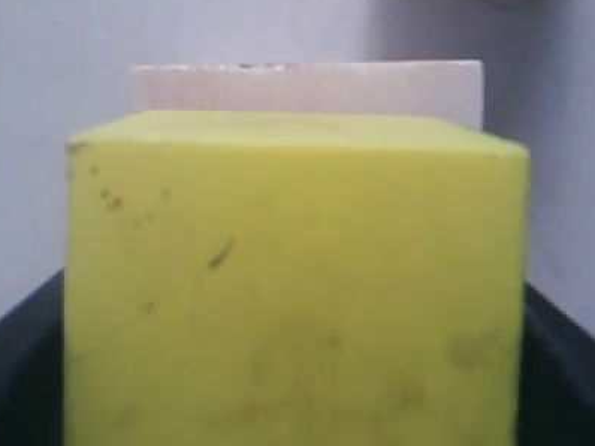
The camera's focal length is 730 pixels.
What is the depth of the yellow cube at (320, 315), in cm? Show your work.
True size ≈ 5.4 cm
Endpoints: (66, 315), (520, 315)
Apparent size = 520 - 66 = 454 px
Distance from the camera = focal length * true size / apparent size = 730 * 5.4 / 454 = 8.7 cm
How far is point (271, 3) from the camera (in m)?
0.24
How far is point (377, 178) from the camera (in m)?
0.09
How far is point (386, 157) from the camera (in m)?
0.09
